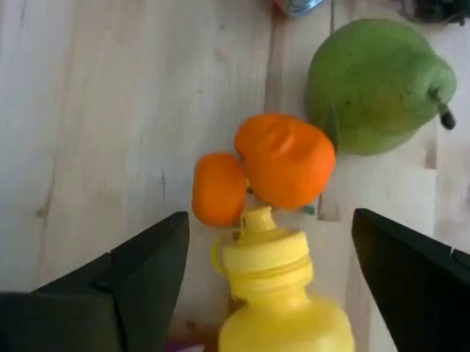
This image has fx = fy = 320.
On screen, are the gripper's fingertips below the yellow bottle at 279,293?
No.

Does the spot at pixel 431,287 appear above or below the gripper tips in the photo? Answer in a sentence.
The spot at pixel 431,287 appears below the gripper tips in the photo.

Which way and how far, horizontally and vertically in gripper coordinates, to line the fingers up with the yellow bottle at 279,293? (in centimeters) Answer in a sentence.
It's 0.5 centimeters right and 5.5 centimeters down in the gripper's frame.

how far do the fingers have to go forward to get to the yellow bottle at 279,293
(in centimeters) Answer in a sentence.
Only counting the approach direction, the yellow bottle at 279,293 is forward of the fingertip plane by 3.1 centimeters.

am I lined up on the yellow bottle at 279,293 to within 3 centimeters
No.

